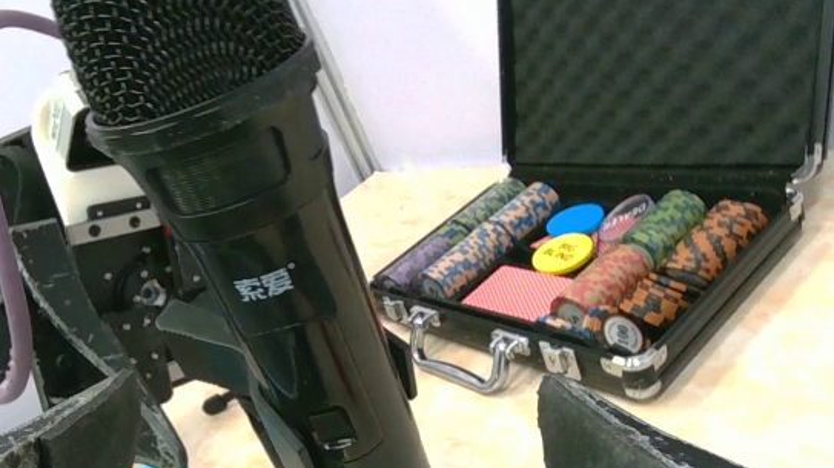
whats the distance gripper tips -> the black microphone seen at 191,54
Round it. ~8 cm.
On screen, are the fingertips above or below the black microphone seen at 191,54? Below.
